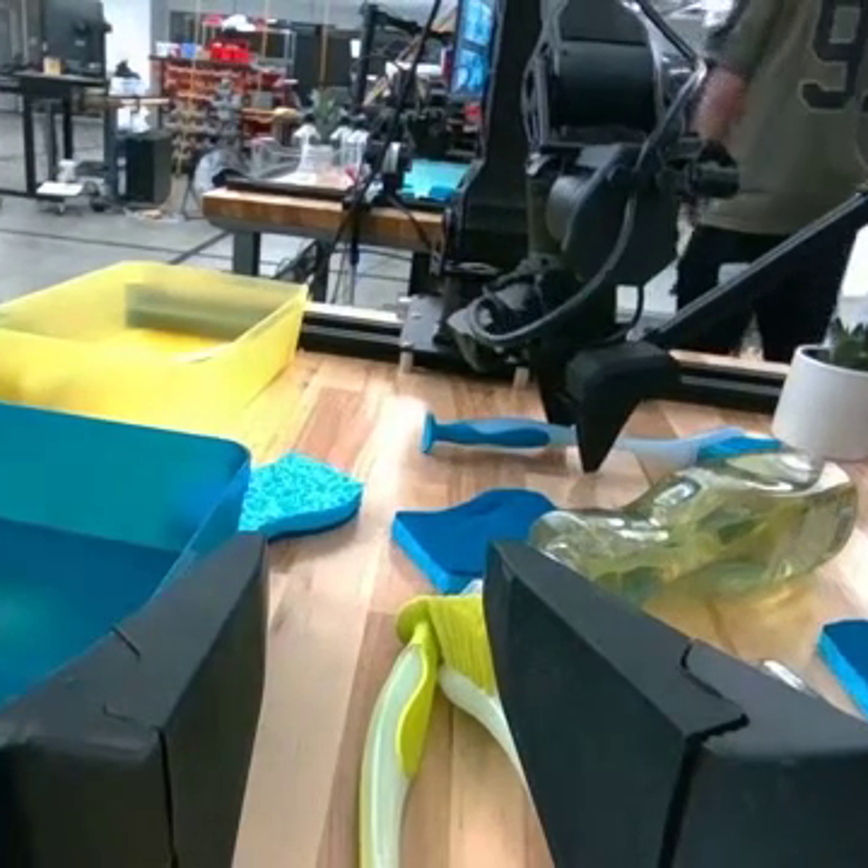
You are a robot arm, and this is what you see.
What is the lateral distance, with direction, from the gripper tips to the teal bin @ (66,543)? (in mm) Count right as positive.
-147
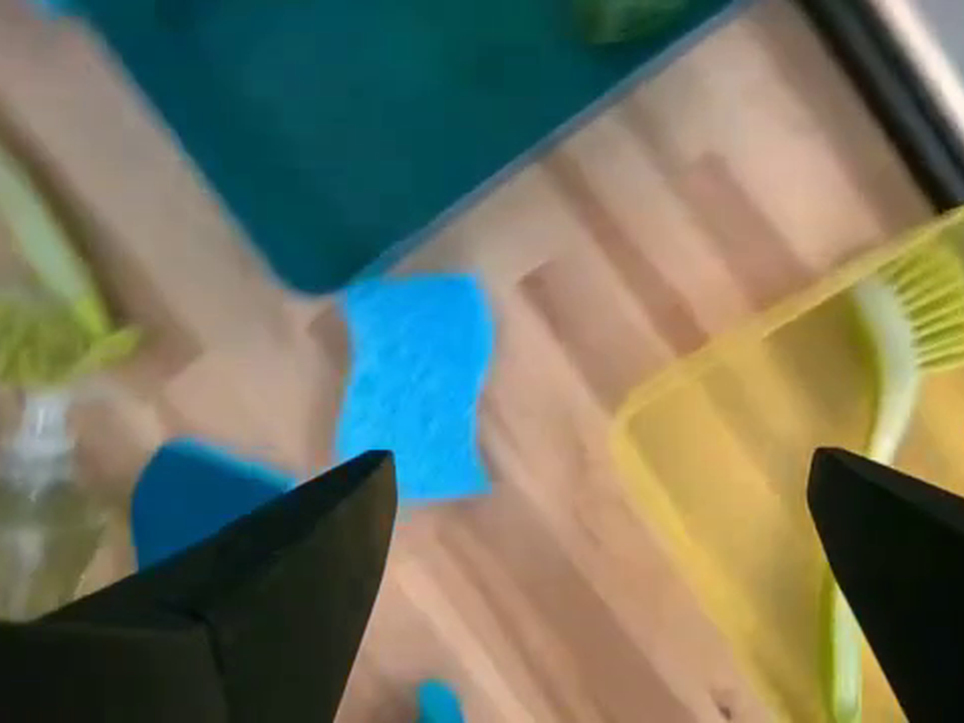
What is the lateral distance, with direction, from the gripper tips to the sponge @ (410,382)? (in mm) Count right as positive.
-75
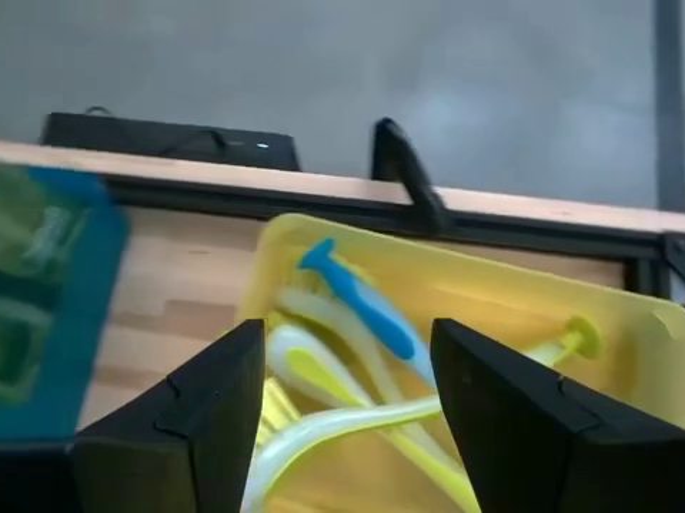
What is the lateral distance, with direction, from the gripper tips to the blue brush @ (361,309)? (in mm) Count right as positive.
21
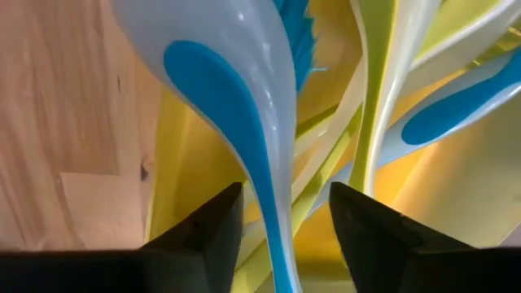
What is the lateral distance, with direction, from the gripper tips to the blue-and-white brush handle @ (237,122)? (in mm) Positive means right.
-19
